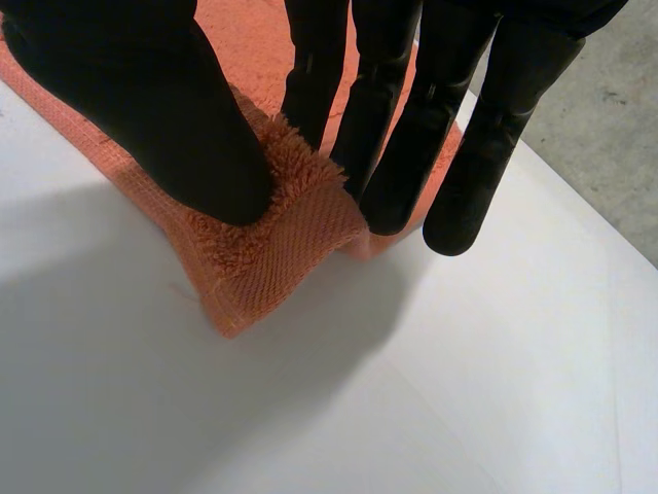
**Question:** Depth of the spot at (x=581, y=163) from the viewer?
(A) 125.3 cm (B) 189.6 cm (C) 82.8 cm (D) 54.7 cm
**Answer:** (D) 54.7 cm

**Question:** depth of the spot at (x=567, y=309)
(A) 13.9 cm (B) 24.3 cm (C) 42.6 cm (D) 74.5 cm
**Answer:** (B) 24.3 cm

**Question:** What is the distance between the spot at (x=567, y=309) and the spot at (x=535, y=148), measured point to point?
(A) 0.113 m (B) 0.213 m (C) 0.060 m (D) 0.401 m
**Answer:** (D) 0.401 m

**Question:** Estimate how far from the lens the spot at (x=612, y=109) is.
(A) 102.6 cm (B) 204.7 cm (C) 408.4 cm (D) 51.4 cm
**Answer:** (D) 51.4 cm

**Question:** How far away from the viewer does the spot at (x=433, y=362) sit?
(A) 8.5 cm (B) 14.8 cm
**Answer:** (B) 14.8 cm

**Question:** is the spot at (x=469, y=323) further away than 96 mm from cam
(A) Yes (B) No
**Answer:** (A) Yes

